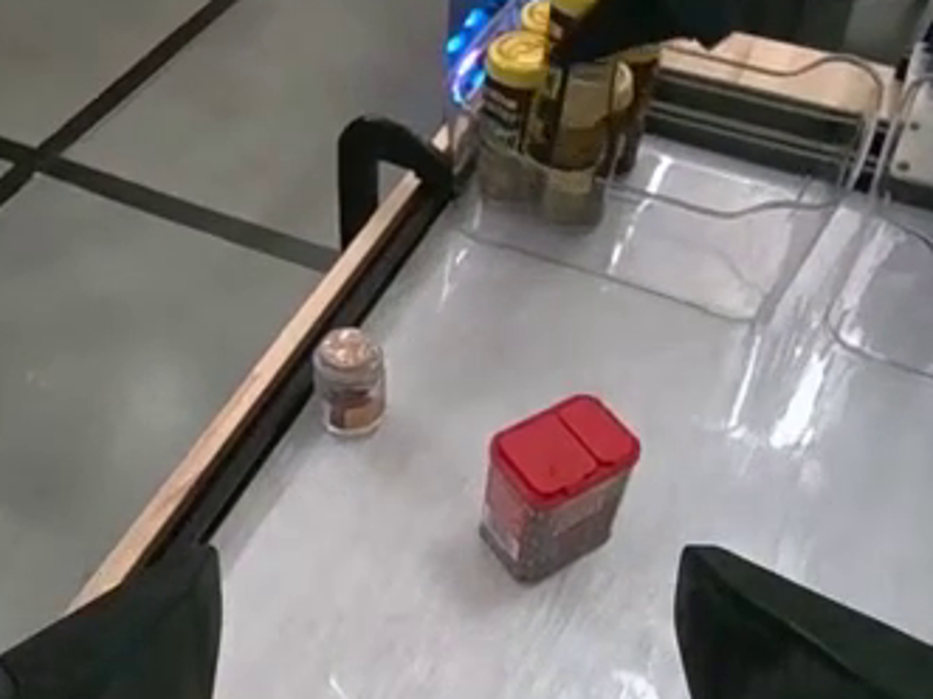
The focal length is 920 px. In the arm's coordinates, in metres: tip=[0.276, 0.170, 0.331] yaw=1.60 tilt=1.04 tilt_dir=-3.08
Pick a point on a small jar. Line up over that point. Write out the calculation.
Small jar: at (348, 356)
Going straight down, the gripper lands: below the picture
Error right in the picture ~ -0.042 m
Error up in the picture ~ 0.303 m
Picture right, in the arm's axes = (cos(yaw), sin(yaw)) = (cos(1.60), sin(1.60)) = (-0.029, 1.000)
Picture up, in the arm's axes = (-sin(yaw), cos(yaw)) = (-1.000, -0.029)
Move = error right * picture right + error up * picture up = -0.042 * (-0.029, 1.000) + 0.303 * (-1.000, -0.029) = (-0.302, -0.051) m
New position = tip + move = (0.276, 0.170) + (-0.302, -0.051) = (-0.026, 0.119) m
Distance to move = sqrt((-0.302)**2 + (-0.051)**2) = 0.306 m
Lined up before moving (within 0.02 m)? 0.306 >= 0.02, so no
